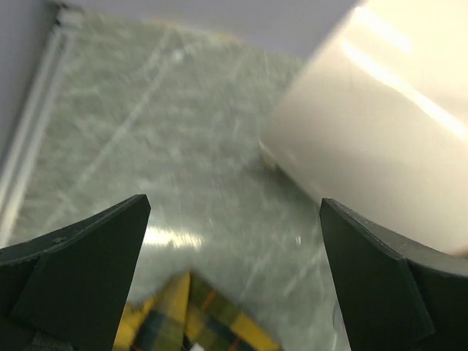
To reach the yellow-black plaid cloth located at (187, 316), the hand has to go left.
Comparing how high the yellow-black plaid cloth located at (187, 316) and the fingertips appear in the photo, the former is lower.
